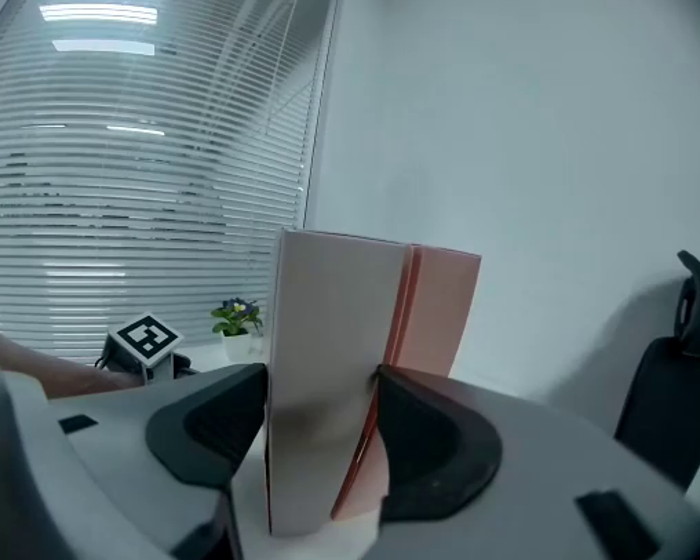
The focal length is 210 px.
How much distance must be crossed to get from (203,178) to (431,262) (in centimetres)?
54.8

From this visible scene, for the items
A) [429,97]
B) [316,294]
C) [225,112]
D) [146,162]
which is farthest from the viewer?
[429,97]

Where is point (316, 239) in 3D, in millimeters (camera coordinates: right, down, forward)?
(-11, -14, 70)

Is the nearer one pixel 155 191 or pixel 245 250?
pixel 155 191

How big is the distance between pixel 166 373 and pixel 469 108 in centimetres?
85.0

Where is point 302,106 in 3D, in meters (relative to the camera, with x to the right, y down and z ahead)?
(-0.138, -0.557, 0.532)

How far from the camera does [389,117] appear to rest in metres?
0.60

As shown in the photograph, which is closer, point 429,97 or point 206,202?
point 206,202

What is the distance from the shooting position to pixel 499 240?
495 mm

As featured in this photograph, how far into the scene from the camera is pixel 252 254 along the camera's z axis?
550 mm

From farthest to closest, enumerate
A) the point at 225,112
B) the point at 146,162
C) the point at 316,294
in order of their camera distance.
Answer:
the point at 225,112 > the point at 146,162 > the point at 316,294

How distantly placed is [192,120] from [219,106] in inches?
3.31

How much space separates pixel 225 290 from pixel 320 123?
0.58 m

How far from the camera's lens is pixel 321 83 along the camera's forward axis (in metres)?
0.51

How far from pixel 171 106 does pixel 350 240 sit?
0.60 metres

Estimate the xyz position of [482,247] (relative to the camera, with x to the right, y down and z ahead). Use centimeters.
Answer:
(36.0, -8.1, 52.1)

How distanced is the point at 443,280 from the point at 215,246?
534mm

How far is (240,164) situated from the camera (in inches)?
18.05

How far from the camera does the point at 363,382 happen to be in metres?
0.10

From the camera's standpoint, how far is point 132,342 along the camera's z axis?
0.15m

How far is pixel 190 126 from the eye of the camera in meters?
0.34

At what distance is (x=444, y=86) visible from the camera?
472 millimetres

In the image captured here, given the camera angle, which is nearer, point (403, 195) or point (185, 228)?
point (185, 228)
